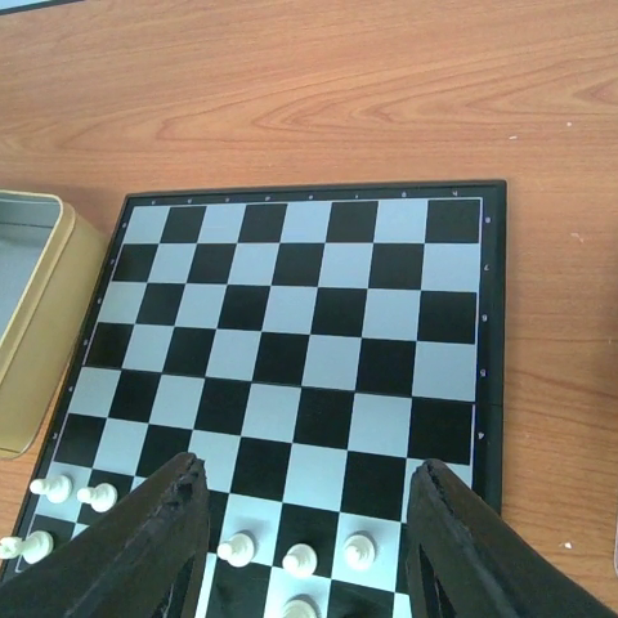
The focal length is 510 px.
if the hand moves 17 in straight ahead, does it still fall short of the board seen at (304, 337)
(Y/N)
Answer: N
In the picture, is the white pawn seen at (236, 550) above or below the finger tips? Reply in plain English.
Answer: The white pawn seen at (236, 550) appears below the finger tips in the picture.
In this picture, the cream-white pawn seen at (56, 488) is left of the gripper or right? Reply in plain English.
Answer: My answer: left.
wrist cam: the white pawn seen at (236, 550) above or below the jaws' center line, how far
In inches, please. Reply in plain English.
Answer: Approximately 6.2 in down.
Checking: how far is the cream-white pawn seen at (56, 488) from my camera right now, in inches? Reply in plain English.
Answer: It's about 11.9 in away.
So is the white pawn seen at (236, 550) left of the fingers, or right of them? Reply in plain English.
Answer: The answer is left.
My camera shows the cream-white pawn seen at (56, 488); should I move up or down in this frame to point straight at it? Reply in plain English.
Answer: It's down.
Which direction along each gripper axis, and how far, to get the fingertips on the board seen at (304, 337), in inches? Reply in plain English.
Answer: Move the gripper 0.2 in to the left, 3.4 in down and 7.6 in forward.
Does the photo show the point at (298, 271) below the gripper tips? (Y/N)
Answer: N.
